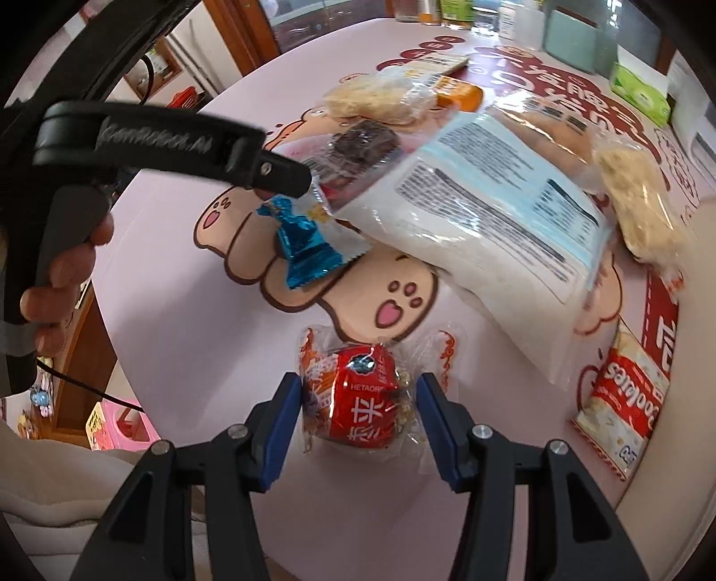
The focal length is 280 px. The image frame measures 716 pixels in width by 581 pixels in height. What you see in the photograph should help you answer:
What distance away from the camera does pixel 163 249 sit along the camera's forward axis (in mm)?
204

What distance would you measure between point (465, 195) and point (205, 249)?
0.618 ft

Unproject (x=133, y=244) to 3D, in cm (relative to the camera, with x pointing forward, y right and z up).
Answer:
(22.4, -25.4, 7.1)

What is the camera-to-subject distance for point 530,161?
0.12 m

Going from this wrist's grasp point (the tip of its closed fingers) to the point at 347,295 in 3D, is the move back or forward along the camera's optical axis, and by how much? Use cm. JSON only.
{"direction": "forward", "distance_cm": 2.4}

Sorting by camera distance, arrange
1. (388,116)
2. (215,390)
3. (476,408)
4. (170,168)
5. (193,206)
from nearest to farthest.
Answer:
(170,168) < (476,408) < (215,390) < (388,116) < (193,206)

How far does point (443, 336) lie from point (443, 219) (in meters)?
0.06

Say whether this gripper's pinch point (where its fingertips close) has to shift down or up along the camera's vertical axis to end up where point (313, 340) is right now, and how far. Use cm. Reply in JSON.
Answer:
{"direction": "up", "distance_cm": 2.0}

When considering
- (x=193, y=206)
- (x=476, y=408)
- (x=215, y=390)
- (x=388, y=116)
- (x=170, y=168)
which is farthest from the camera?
(x=193, y=206)

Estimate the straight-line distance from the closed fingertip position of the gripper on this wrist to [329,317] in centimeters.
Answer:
4.2

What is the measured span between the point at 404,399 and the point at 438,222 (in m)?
0.08

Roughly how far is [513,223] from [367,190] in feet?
0.27

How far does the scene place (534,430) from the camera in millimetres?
109

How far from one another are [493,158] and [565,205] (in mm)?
51

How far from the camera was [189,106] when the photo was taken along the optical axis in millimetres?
794

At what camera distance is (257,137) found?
0.238ft

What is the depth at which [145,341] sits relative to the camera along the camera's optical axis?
17.4cm

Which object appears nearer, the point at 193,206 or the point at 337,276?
the point at 337,276

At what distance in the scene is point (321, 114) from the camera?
0.23 metres

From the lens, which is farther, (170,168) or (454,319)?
(454,319)

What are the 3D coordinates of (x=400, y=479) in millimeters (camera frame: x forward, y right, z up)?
(116, 20, -86)

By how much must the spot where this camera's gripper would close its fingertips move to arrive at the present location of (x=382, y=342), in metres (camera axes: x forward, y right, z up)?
(0.012, 0.011, 0.019)

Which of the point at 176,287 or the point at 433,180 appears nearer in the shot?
the point at 433,180

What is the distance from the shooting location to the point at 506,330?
117mm

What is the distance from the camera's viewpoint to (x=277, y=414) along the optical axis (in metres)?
0.09

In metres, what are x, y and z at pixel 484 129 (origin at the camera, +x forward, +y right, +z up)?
(0.128, 0.077, 0.108)

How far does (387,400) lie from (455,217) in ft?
0.30
